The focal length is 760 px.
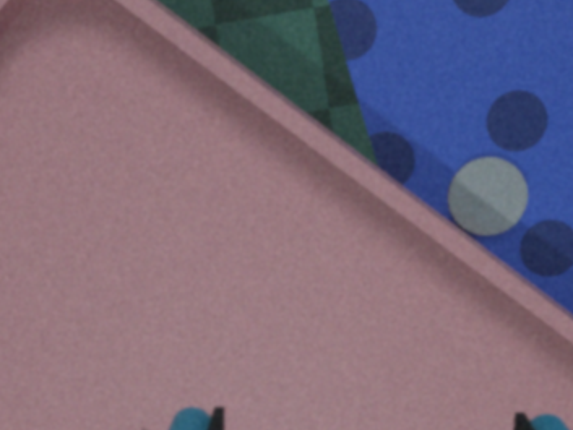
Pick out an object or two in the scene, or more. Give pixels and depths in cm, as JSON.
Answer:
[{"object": "tray", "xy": [206, 279], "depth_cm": 23.4}, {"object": "coin", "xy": [487, 195], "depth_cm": 22.3}]

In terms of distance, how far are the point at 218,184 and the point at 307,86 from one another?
1.55 inches

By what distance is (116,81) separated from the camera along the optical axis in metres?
0.225

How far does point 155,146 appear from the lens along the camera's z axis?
22.8 centimetres

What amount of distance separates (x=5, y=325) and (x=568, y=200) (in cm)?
17.9

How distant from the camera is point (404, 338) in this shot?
0.233 metres

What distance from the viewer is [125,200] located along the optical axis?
23.2cm

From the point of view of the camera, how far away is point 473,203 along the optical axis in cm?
22.4

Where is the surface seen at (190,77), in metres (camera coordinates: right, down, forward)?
(-0.028, -0.040, 0.223)

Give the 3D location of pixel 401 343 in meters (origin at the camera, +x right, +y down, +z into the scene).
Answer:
(0.036, 0.040, 0.233)

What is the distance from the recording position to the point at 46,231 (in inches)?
9.28

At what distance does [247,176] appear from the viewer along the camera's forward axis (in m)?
0.227

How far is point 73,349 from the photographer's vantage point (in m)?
0.243
